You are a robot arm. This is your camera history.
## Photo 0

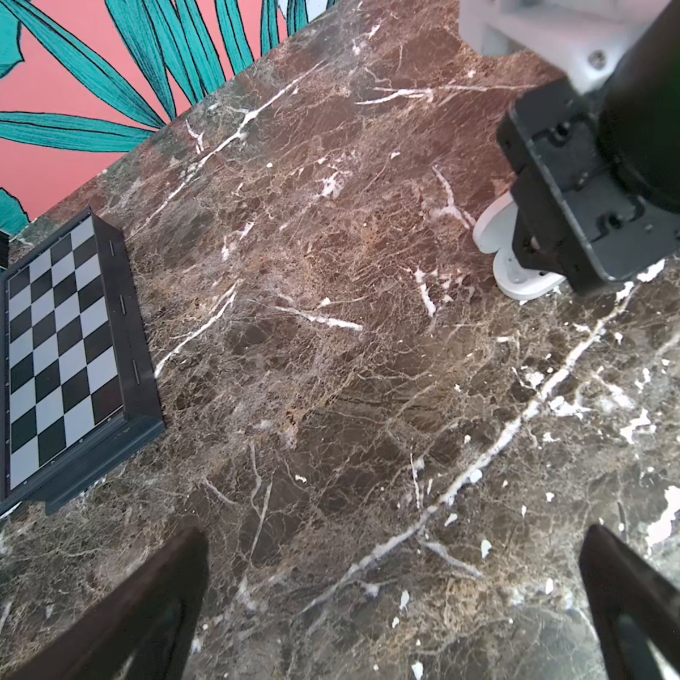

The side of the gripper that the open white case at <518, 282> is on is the right.
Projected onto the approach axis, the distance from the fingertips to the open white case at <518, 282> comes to 17 cm.
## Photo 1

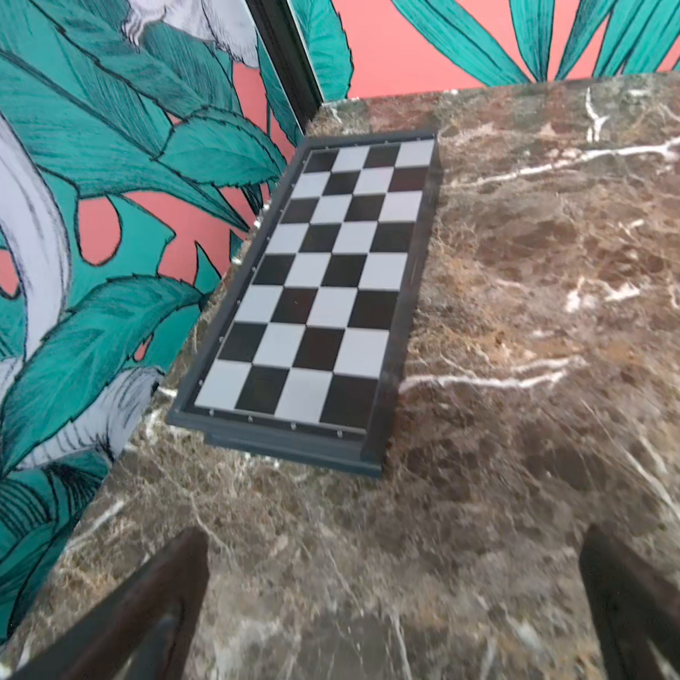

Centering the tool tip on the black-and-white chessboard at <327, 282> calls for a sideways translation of 4 cm left.
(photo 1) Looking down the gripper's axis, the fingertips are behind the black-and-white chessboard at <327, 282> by 18 cm.
